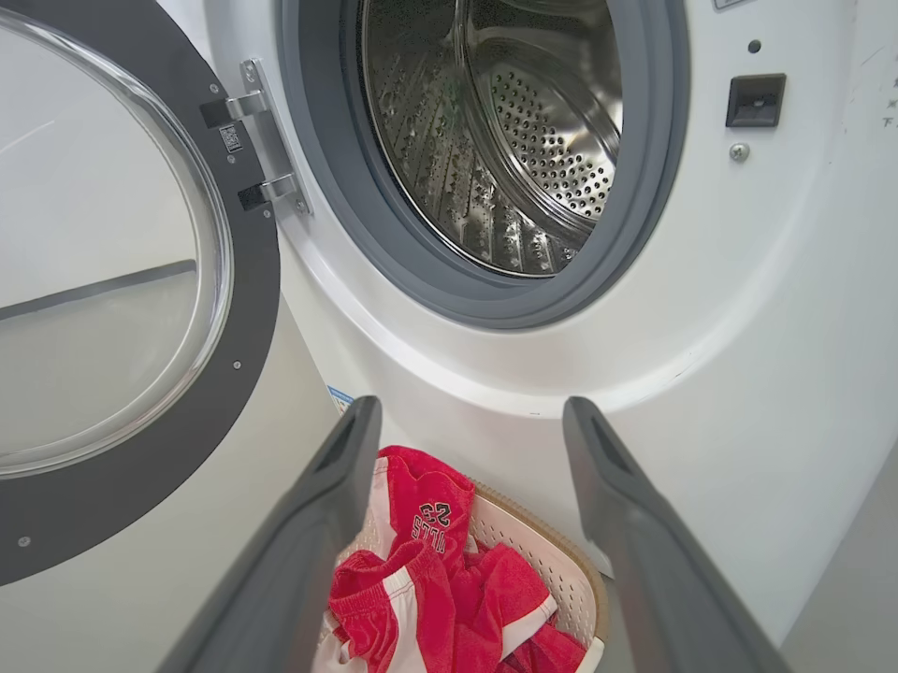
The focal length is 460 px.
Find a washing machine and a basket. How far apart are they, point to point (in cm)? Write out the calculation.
Washing machine: pixel (244, 211), depth ≈ 43.7 cm
Basket: pixel (506, 524), depth ≈ 46.6 cm
Difference across the image ≈ 40.1 cm
Depth difference = 46.6 - 43.7 = 2.9 cm
Straight-line distance = √(difference across the image² + depth difference²) = √(40.1² + 2.9²) = 40.2 cm
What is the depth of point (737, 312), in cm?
24.9
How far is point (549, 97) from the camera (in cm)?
61.3
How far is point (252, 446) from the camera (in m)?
0.801
